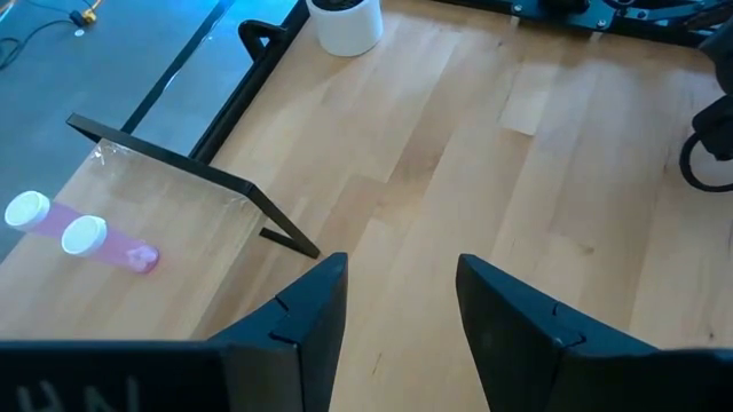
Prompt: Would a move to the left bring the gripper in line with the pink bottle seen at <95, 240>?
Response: yes

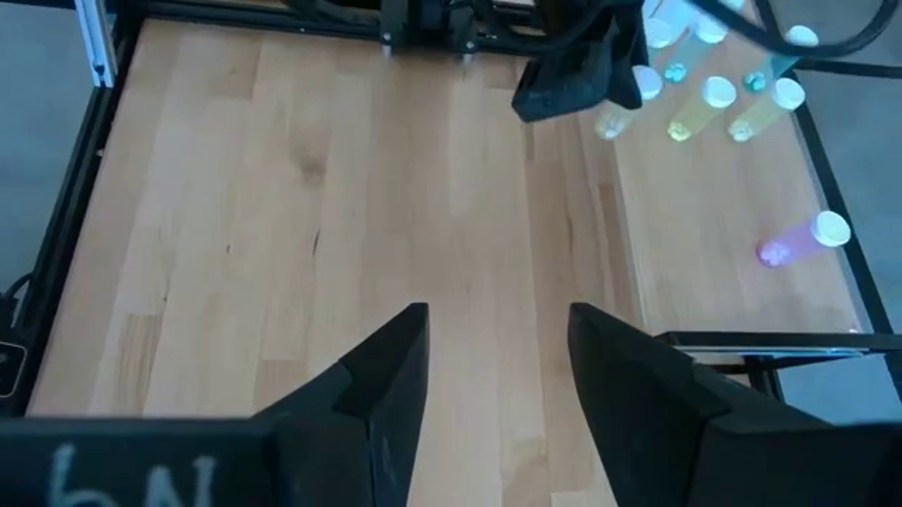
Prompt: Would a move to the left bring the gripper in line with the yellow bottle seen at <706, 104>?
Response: no

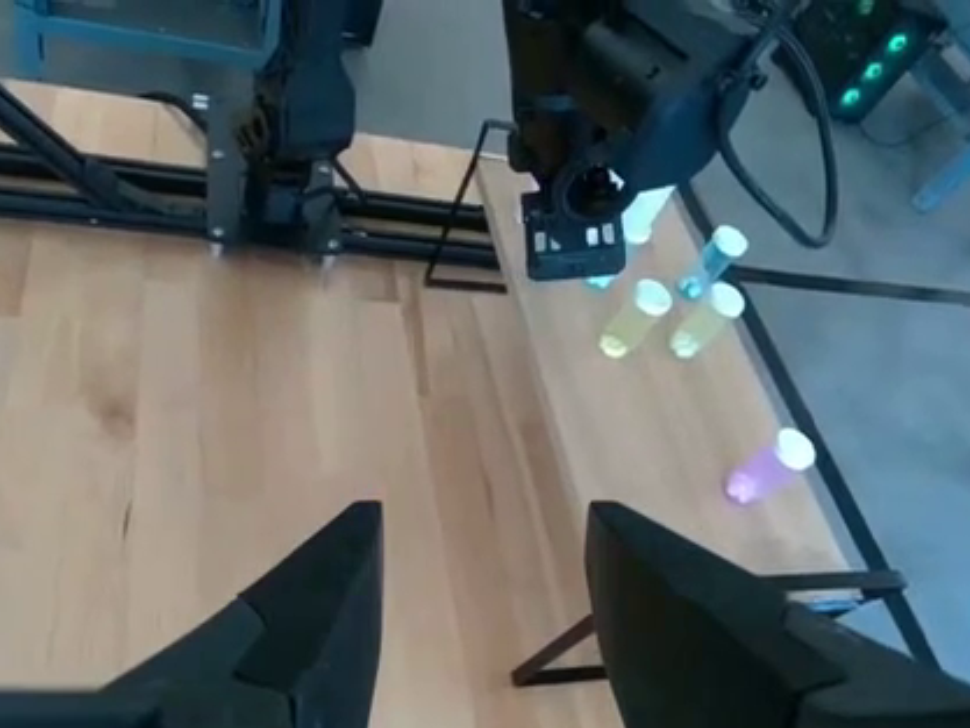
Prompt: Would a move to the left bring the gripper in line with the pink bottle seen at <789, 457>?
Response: no

